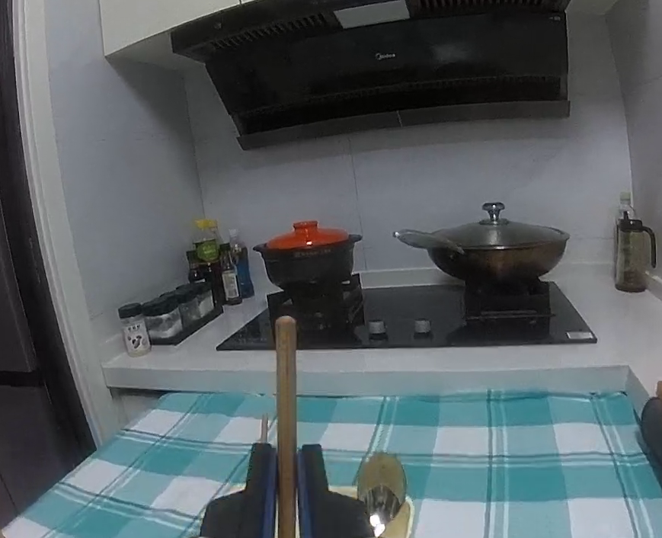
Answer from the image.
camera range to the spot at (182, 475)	23.4 inches.
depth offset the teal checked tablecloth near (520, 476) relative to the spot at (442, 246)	-11.4 inches.
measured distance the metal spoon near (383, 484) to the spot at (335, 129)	40.5 inches.
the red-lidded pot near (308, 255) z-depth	39.7 inches.
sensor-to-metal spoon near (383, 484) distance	13.2 inches.
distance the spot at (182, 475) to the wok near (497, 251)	26.3 inches.
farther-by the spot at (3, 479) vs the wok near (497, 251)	10.5 inches.
